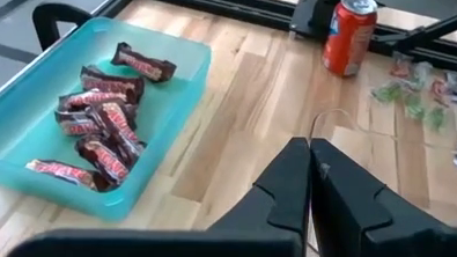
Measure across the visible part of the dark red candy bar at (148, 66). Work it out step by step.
Actual size ≈ 8.9 cm
Opposite edges: (116, 52), (171, 76)
Size in pixels = √((171 - 116)² + (76 - 52)²) = 60 px
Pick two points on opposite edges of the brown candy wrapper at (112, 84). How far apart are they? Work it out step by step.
Actual size ≈ 8.6 cm
Opposite edges: (79, 76), (142, 92)
Size in pixels = √((142 - 79)² + (92 - 76)²) = 65 px
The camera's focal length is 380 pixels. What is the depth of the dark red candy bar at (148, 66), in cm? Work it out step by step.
Depth = focal length · actual size / size in pixels = 380 · 8.9 / 60 = 56.4 cm
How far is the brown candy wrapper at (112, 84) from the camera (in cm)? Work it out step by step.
Depth = focal length · actual size / size in pixels = 380 · 8.6 / 65 = 50.3 cm
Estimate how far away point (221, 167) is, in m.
0.464
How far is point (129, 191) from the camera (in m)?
0.386
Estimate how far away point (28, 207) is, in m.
0.392
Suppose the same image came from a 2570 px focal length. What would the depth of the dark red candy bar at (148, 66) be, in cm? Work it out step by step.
Depth = focal length · actual size / size in pixels = 2570 · 8.9 / 60 = 381.2 cm
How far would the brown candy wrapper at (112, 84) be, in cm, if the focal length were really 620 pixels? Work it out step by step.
Depth = focal length · actual size / size in pixels = 620 · 8.6 / 65 = 82.0 cm
